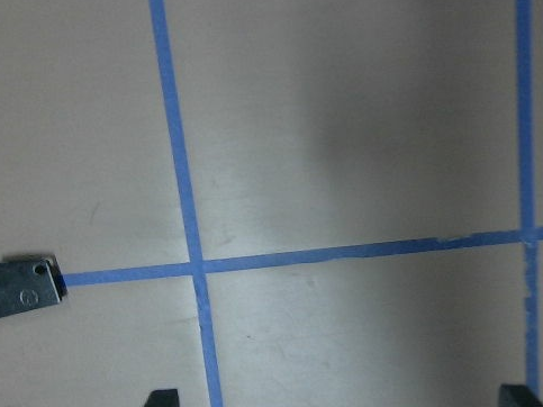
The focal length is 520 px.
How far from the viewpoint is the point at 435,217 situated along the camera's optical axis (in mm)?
367

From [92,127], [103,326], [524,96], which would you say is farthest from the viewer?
[103,326]

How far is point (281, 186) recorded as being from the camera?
0.374 m

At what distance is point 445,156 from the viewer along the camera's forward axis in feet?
1.179

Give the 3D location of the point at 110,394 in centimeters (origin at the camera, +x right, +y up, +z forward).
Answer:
(-12.7, -15.0, 41.5)

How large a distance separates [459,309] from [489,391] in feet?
0.232

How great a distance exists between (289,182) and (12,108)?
205 millimetres

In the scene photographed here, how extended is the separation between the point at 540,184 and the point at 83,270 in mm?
338

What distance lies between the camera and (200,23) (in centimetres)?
35.9

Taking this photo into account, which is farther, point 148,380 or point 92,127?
point 148,380

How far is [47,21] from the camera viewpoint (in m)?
0.369

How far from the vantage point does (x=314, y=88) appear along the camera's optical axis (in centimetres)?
36.0

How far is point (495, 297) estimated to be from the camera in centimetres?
37.3

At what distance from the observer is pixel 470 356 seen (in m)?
0.383

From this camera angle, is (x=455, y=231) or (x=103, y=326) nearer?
(x=455, y=231)

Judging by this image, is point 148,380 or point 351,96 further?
point 148,380

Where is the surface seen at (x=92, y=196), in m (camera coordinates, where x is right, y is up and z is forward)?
(-0.131, 0.005, 0.388)

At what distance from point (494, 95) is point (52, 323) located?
36.6cm

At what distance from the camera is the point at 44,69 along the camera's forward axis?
1.230 feet

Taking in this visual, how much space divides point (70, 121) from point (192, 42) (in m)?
0.105

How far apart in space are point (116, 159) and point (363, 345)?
228 mm

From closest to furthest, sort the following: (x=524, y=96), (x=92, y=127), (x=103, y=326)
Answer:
(x=524, y=96)
(x=92, y=127)
(x=103, y=326)

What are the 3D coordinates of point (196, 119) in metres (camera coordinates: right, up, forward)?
(-0.053, 0.059, 0.371)
